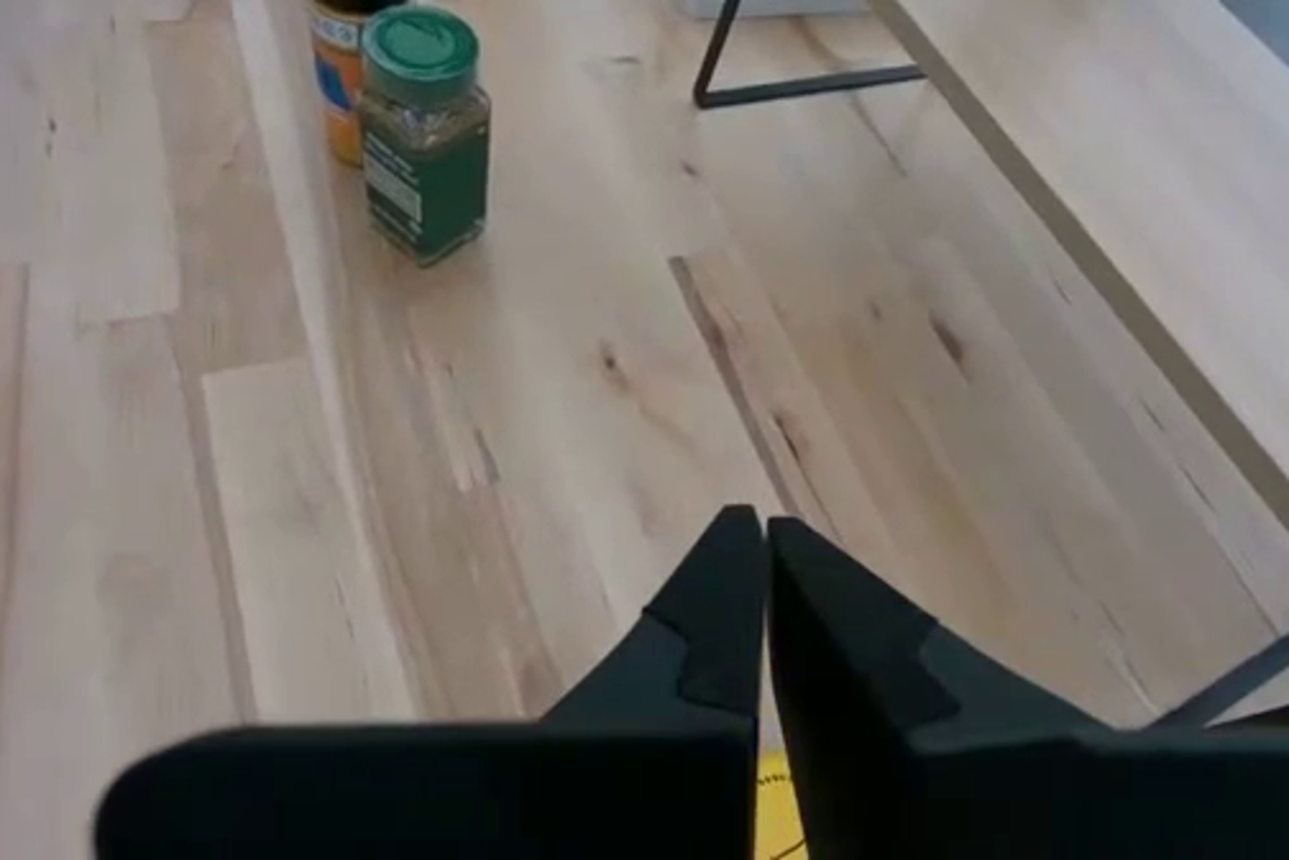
[request] Wider than 8.5 cm? I mean the green-lidded jar. (Y/N)
[reply] N
[request] Report the depth value at the green-lidded jar. I need it in centimeters. Number only.
[reply] 32.8
